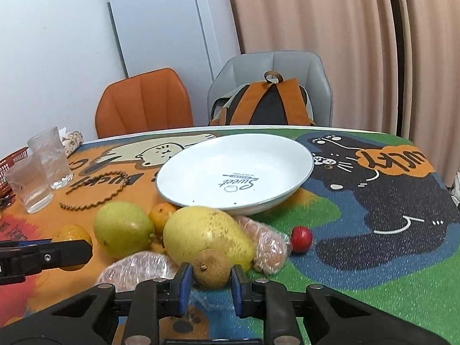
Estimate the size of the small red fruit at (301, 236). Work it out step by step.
True size ≈ 2.6 cm
Endpoints: (301, 225), (301, 253)
Apparent size = 253 - 225 = 28 px
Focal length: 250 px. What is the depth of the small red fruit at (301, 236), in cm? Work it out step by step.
Depth = focal length · true size / apparent size = 250 · 2.6 / 28 = 23.2 cm
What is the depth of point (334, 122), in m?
1.409
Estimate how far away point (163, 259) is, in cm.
23.0
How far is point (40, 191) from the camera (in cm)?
42.1
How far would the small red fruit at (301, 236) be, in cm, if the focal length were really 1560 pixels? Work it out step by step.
Depth = focal length · true size / apparent size = 1560 · 2.6 / 28 = 144.9 cm
